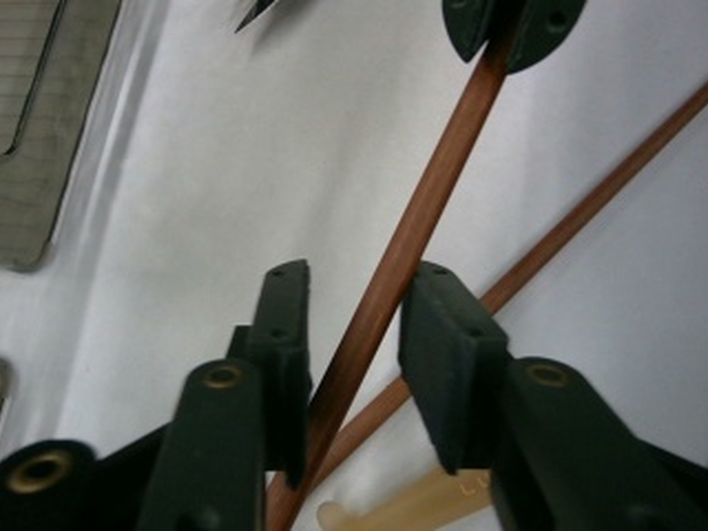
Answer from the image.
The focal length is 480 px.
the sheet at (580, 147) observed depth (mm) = 171
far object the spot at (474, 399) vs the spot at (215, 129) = spot at (215, 129)
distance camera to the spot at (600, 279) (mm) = 159
